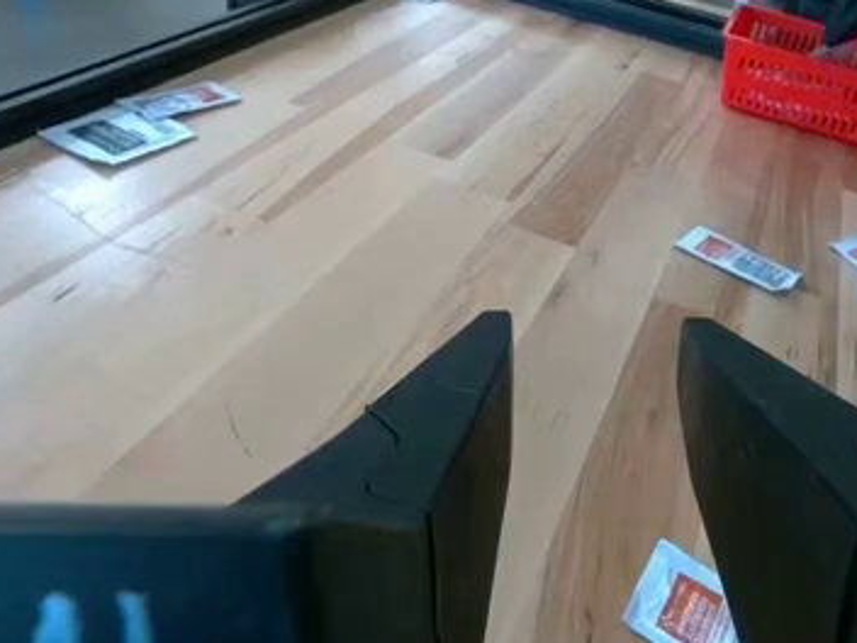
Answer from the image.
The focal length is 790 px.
Is the red-printed packet at (675, 614) sitting left or right of the fingertips?
A. right B. left
Answer: A. right
How far in the gripper's pointing direction does the red-printed packet at (675, 614) lie beyond the fingertips?
A. 0.049 m B. 0.087 m
Answer: B. 0.087 m
